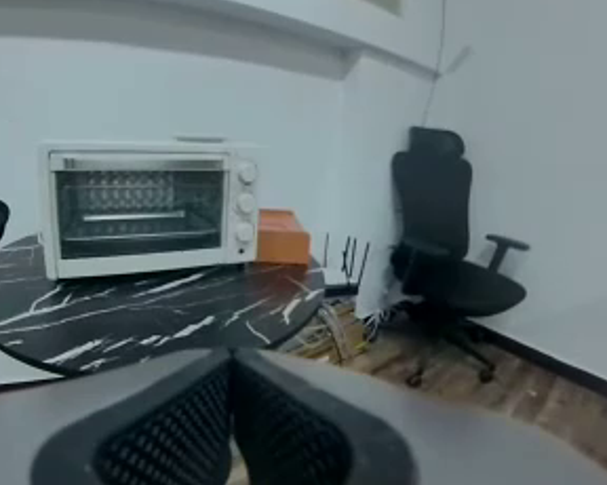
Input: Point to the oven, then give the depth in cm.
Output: (x=148, y=209), 54 centimeters
